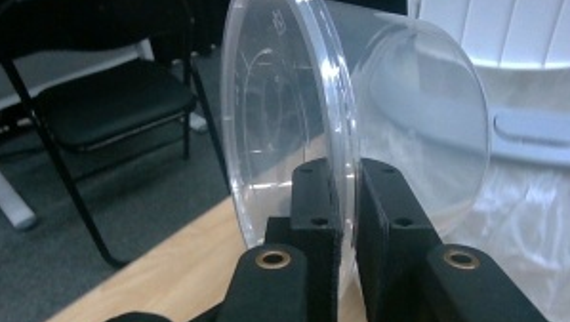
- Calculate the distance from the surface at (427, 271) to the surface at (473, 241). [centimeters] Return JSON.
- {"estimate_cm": 16.7}
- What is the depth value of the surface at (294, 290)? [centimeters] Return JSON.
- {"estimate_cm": 6.4}
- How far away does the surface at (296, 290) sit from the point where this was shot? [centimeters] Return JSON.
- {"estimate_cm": 6.4}
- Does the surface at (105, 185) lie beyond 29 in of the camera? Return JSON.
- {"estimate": true}
